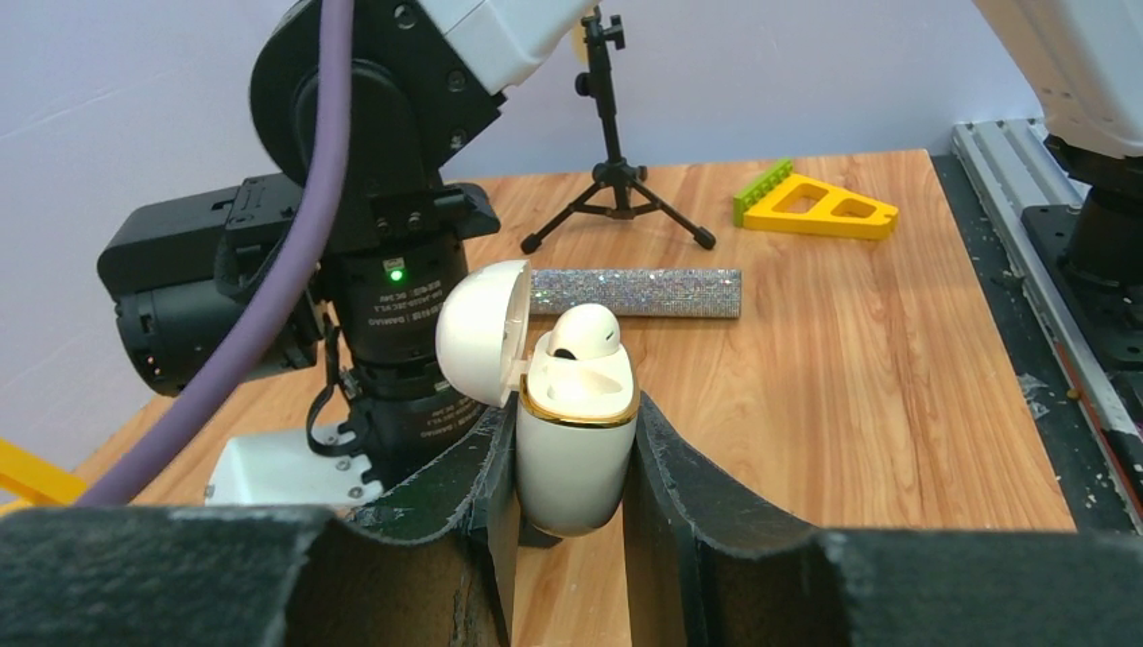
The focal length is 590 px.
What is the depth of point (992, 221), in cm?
53.6
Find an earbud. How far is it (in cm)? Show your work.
Location: (585, 330)
Opposite edges: (551, 331), (619, 331)
Apparent span = 619 - 551 = 68 px
True span: about 1.5 cm
Depth = focal length * true span / apparent span = 590 * 1.5 / 68 = 13.0 cm
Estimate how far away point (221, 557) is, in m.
0.033
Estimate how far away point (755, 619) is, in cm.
4.9
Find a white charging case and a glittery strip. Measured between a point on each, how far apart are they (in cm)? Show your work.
White charging case: pixel (577, 403), depth: about 10.3 cm
Glittery strip: pixel (640, 293), depth: about 47.6 cm
Gap across the image: about 6.4 cm
Depth gap = 47.6 - 10.3 = 37.3 cm
Straight-line distance = sqrt(gap across the image^2 + depth gap^2) = sqrt(6.4^2 + 37.3^2) = 37.8 cm
